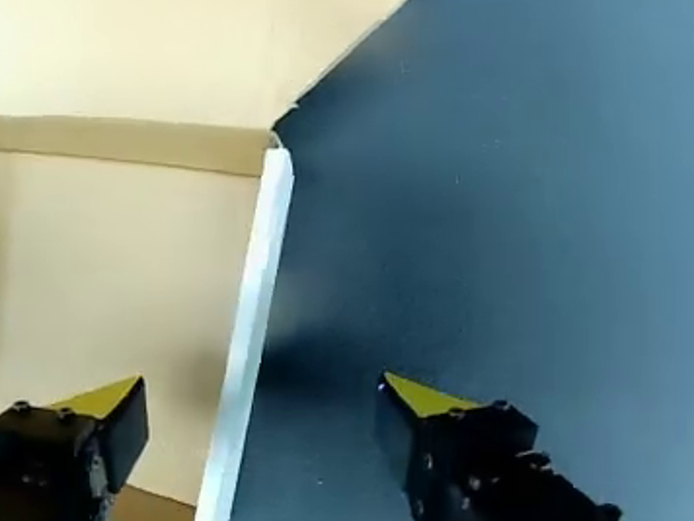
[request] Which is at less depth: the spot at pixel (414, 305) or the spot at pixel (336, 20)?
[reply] the spot at pixel (336, 20)
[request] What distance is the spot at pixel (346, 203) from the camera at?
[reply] 14.6 cm
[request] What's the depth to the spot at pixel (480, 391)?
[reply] 14.8 cm
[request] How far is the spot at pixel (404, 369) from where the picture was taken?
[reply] 14.6 cm
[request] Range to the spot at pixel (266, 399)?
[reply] 14.3 cm
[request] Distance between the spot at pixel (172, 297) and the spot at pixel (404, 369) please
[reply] 8.9 cm
